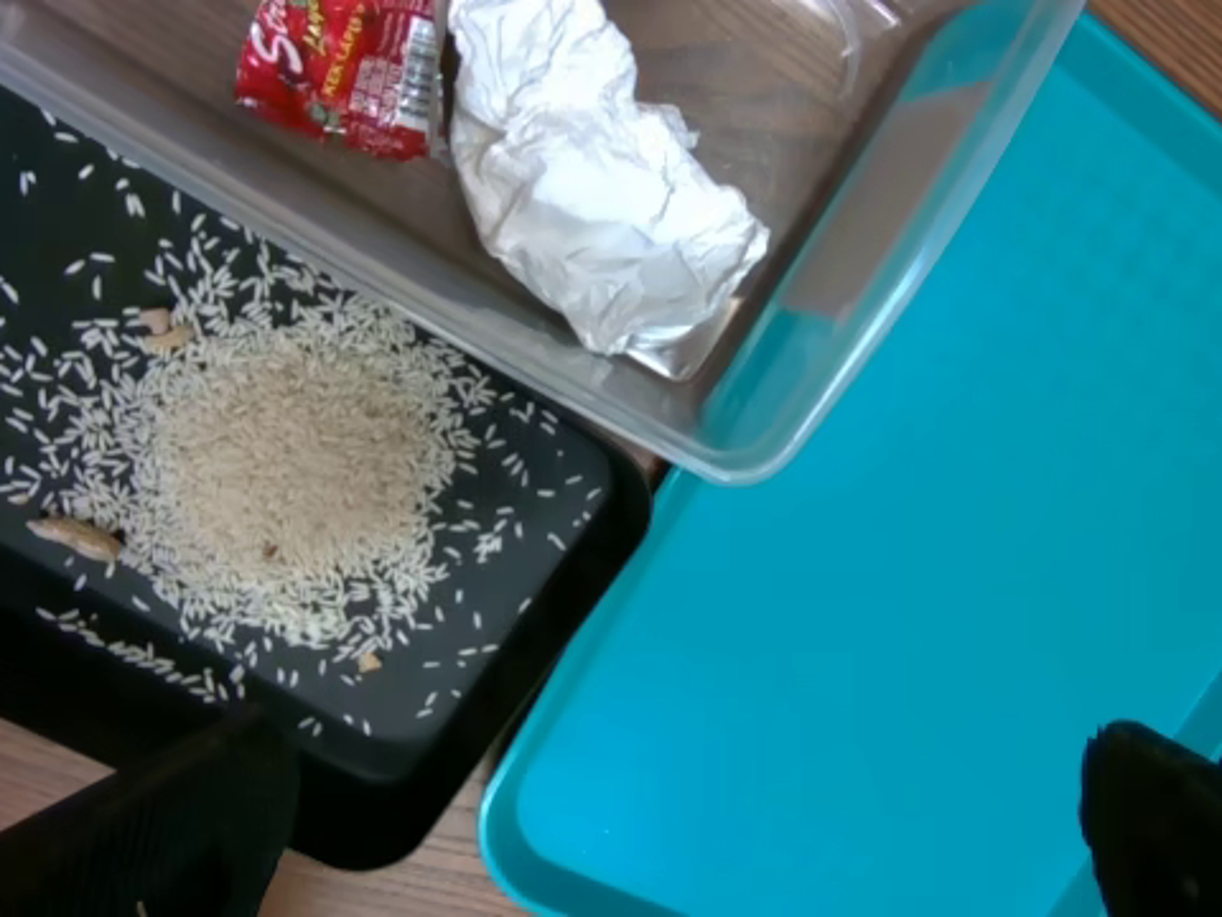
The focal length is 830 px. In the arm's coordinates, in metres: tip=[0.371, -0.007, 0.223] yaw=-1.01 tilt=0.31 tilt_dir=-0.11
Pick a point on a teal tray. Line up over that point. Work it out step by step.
Teal tray: at (1047, 510)
Going straight down, the gripper lands at: (576, 423)
Offset right in the image ~ 0.202 m
Offset up in the image ~ -0.043 m
Image right, in the arm's axes = (cos(yaw), sin(yaw)) = (cos(-1.01), sin(-1.01)) = (0.532, -0.847)
Image up, in the arm's axes = (-sin(yaw), cos(yaw)) = (0.847, 0.532)
Move = offset right * image right + offset up * image up = 0.202 * (0.532, -0.847) + (-0.043) * (0.847, 0.532) = (0.071, -0.194) m
New position = tip + move = (0.371, -0.007) + (0.071, -0.194) = (0.442, -0.201) m
Distance to move = sqrt(0.071**2 + (-0.194)**2) = 0.207 m
Lined up already (within 0.02 m)? 0.207 >= 0.02, so no
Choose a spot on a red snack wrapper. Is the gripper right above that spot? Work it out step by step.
Red snack wrapper: at (339, 62)
Going straight down, the gripper lands at: (576, 423)
Offset right in the image ~ -0.072 m
Offset up in the image ~ 0.121 m
Image right, in the arm's axes = (cos(yaw), sin(yaw)) = (cos(-1.01), sin(-1.01)) = (0.532, -0.847)
Image up, in the arm's axes = (-sin(yaw), cos(yaw)) = (0.847, 0.532)
Move = offset right * image right + offset up * image up = -0.072 * (0.532, -0.847) + 0.121 * (0.847, 0.532) = (0.064, 0.125) m
New position = tip + move = (0.371, -0.007) + (0.064, 0.125) = (0.435, 0.118) m
Distance to move = sqrt(0.064**2 + 0.125**2) = 0.140 m
Lined up (within 0.02 m)? 0.140 >= 0.02, so no
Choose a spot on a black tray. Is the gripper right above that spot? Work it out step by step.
Black tray: at (543, 551)
Going straight down, the gripper lands at: (576, 423)
Offset right in the image ~ -0.013 m
Offset up in the image ~ -0.049 m
Image right, in the arm's axes = (cos(yaw), sin(yaw)) = (cos(-1.01), sin(-1.01)) = (0.532, -0.847)
Image up, in the arm's axes = (-sin(yaw), cos(yaw)) = (0.847, 0.532)
Move = offset right * image right + offset up * image up = -0.013 * (0.532, -0.847) + (-0.049) * (0.847, 0.532) = (-0.048, -0.015) m
New position = tip + move = (0.371, -0.007) + (-0.048, -0.015) = (0.323, -0.022) m
Distance to move = sqrt((-0.048)**2 + (-0.015)**2) = 0.050 m
Lined up (within 0.02 m)? 0.050 >= 0.02, so no
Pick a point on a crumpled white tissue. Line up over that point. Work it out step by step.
Crumpled white tissue: at (596, 189)
Going straight down, the gripper lands at: (576, 423)
Offset right in the image ~ 0.006 m
Offset up in the image ~ 0.080 m
Image right, in the arm's axes = (cos(yaw), sin(yaw)) = (cos(-1.01), sin(-1.01)) = (0.532, -0.847)
Image up, in the arm's axes = (-sin(yaw), cos(yaw)) = (0.847, 0.532)
Move = offset right * image right + offset up * image up = 0.006 * (0.532, -0.847) + 0.080 * (0.847, 0.532) = (0.071, 0.037) m
New position = tip + move = (0.371, -0.007) + (0.071, 0.037) = (0.442, 0.030) m
Distance to move = sqrt(0.071**2 + 0.037**2) = 0.080 m
Lined up already (within 0.02 m)? 0.080 >= 0.02, so no
